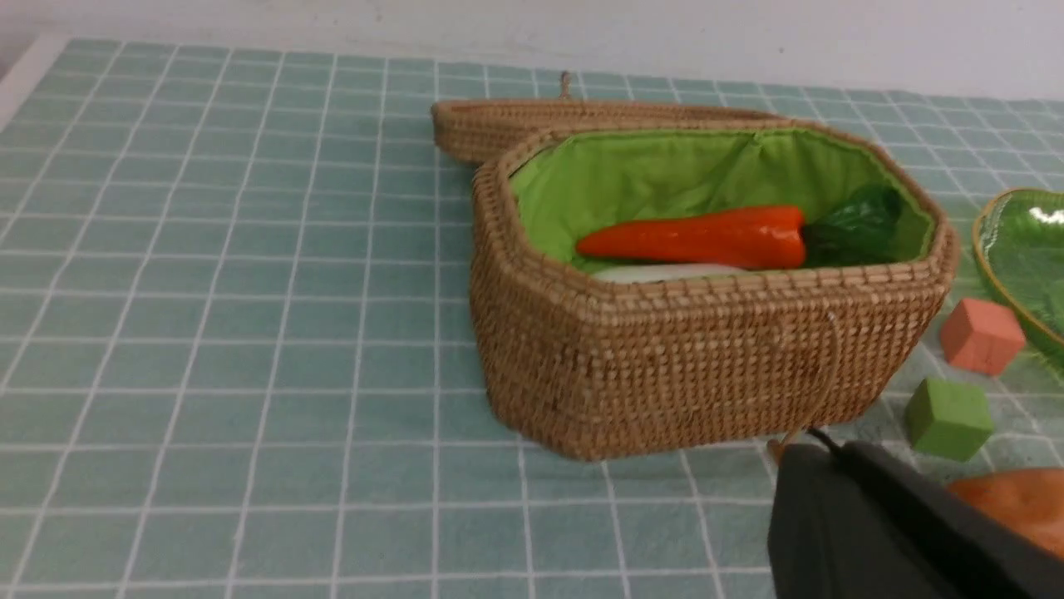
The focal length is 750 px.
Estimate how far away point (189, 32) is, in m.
0.732
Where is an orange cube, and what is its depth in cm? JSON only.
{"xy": [981, 334], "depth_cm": 49.2}
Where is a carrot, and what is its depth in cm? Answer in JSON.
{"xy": [744, 238], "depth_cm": 44.7}
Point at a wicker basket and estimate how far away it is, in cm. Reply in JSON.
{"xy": [644, 367], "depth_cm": 37.5}
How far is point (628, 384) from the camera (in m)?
0.381
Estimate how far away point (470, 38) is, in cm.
75.3
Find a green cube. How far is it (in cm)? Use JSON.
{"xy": [948, 410], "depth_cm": 44.1}
